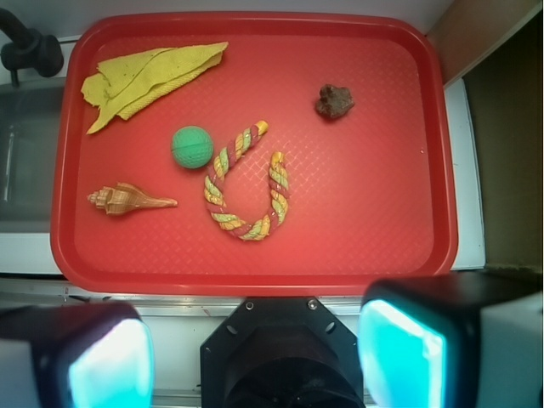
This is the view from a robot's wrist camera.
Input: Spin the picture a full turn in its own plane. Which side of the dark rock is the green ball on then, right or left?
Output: left
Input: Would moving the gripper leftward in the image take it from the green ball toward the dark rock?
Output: no
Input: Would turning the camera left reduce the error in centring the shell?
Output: yes
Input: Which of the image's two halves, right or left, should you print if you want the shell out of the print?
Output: right
